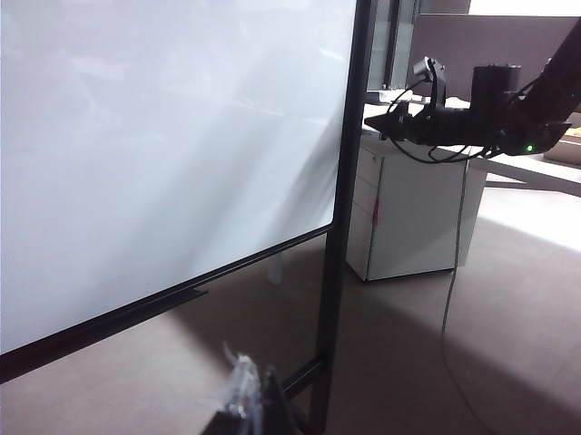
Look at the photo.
(1) What is the depth value of the whiteboard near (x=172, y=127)?
Solution: Roughly 0.475 m from the viewpoint.
(2) In which lateral direction, left or right, does the whiteboard sit relative to the gripper?
Solution: Left.
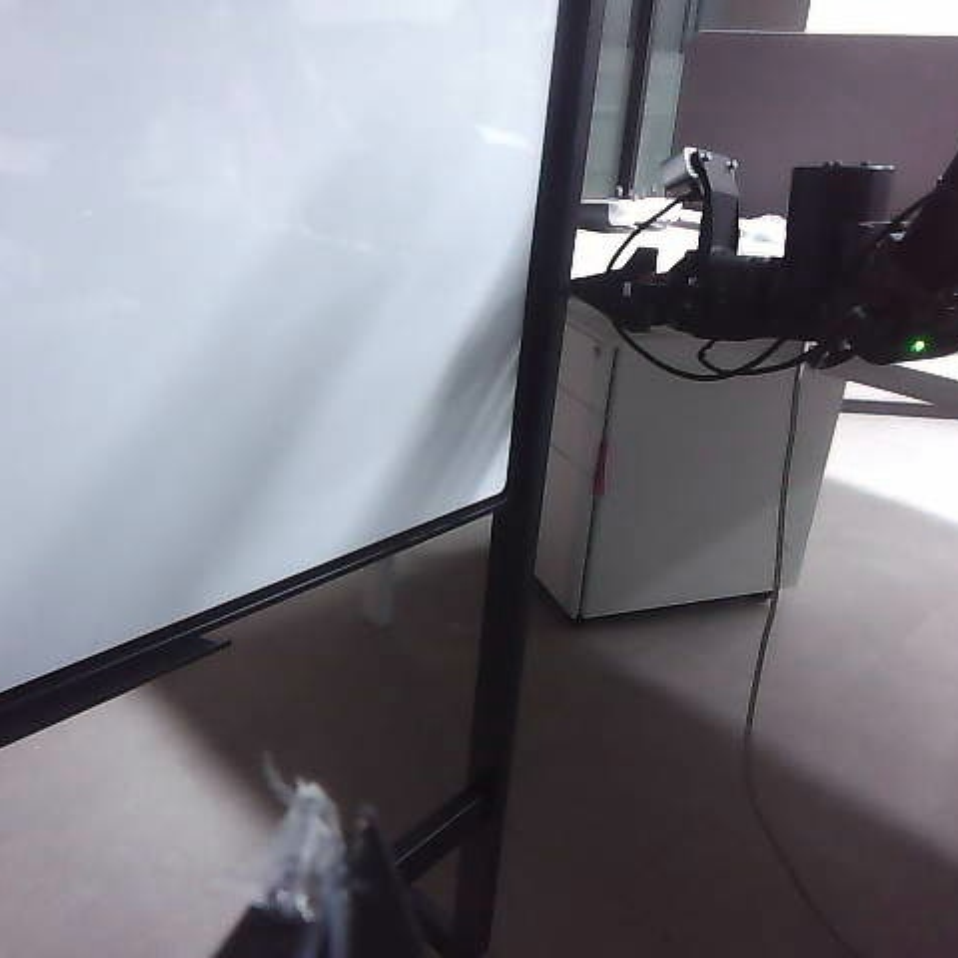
(3) What is the depth value of the whiteboard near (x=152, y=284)?
Solution: Roughly 0.476 m from the viewpoint.
(4) In which lateral direction, left or right, does the whiteboard sit relative to the gripper?
Solution: Left.
